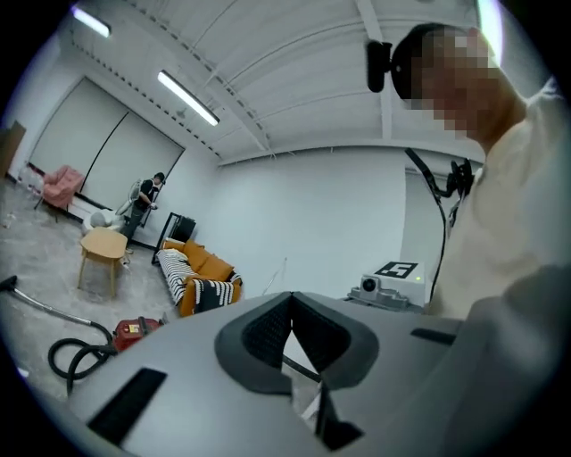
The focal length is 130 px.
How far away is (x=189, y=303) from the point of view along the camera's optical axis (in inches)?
41.30

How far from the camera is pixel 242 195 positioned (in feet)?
7.884

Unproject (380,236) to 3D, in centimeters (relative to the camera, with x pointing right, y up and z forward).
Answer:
(90.2, -8.1, 115.8)

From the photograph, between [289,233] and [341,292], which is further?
[289,233]

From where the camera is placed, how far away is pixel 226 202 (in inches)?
102.11

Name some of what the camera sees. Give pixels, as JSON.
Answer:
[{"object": "small wooden table", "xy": [103, 251]}, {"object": "standing person", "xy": [147, 201]}, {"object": "vacuum cleaner", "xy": [135, 331]}]

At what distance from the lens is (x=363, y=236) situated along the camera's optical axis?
1.240 m

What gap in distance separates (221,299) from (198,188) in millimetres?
2997

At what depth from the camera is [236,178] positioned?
2753 mm

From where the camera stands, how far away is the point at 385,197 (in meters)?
1.241

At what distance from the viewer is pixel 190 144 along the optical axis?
104.25 inches

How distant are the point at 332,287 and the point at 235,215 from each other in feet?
6.180

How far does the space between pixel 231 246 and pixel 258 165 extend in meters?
1.657

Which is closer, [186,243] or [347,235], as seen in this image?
[347,235]

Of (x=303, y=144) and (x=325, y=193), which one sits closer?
(x=325, y=193)

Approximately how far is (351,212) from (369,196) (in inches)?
10.97

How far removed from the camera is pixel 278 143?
2239 mm

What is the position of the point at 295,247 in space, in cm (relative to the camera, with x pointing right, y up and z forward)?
(9.5, -23.0, 153.7)
